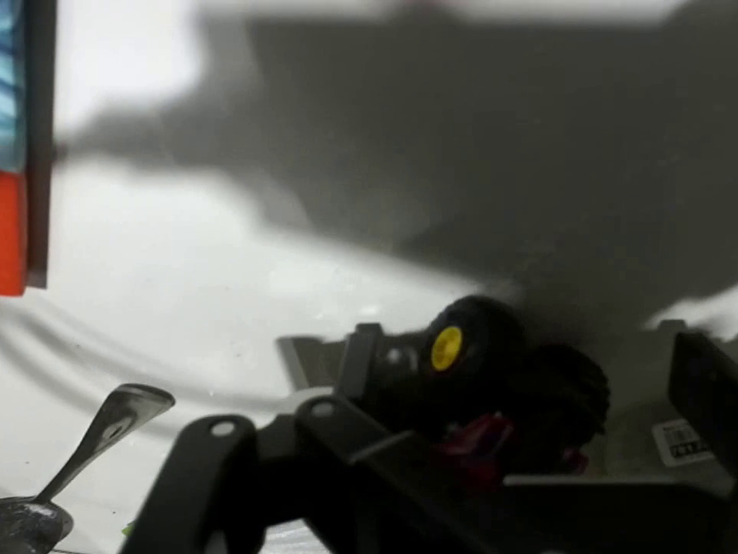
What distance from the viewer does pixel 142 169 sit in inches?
4.91

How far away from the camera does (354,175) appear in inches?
4.86

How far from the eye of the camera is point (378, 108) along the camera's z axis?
111 mm

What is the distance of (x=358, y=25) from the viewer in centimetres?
9.9

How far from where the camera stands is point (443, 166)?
0.121m

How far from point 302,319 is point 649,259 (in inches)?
3.75

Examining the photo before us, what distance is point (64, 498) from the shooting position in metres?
0.271

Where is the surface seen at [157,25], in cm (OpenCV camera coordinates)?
(-3.6, -4.3, 10.1)

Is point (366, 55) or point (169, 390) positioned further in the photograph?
point (169, 390)

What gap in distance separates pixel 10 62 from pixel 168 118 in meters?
0.025

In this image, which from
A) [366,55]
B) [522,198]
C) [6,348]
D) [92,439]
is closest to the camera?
[366,55]

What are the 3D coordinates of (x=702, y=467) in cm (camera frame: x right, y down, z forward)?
(10.7, 6.1, 17.2)

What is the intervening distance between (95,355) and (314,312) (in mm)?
72

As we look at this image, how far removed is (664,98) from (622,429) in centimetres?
13.1

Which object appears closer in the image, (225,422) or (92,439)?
(225,422)

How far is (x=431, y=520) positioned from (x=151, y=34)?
9.3 cm

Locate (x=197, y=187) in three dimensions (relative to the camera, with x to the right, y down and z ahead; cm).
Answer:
(-3.7, -2.0, 12.8)

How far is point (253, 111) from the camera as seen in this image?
0.371ft

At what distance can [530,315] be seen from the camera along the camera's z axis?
0.158 metres

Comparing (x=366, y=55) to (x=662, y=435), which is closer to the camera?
(x=366, y=55)

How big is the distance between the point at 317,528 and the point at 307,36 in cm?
9.4

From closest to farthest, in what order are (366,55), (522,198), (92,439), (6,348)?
(366,55)
(522,198)
(6,348)
(92,439)

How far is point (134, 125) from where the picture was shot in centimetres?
11.6
